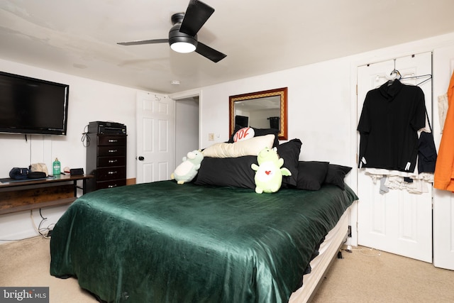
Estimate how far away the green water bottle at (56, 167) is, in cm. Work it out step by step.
Opposite edges: (56, 157), (56, 176)
Actual size ≈ 26.3 cm
Size in pixels = 176 - 157 = 19 px
Focal length ≈ 220 px
Depth = focal length * actual size / size in pixels = 220 * 26.3 / 19 = 304.5 cm
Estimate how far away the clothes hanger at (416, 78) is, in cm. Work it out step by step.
Opposite edges: (400, 79), (432, 78)
Actual size ≈ 32.4 cm
Size in pixels = sqrt((432 - 400)^2 + (79 - 78)^2) = 32 px
Depth = focal length * actual size / size in pixels = 220 * 32.4 / 32 = 222.8 cm
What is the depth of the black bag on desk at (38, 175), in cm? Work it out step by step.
Opposite edges: (27, 175), (46, 175)
Actual size ≈ 24.2 cm
Size in pixels = 46 - 27 = 19 px
Depth = focal length * actual size / size in pixels = 220 * 24.2 / 19 = 280.2 cm
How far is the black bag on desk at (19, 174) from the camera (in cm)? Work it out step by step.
Opposite edges: (9, 173), (28, 173)
Actual size ≈ 24.0 cm
Size in pixels = 28 - 9 = 19 px
Depth = focal length * actual size / size in pixels = 220 * 24.0 / 19 = 277.9 cm
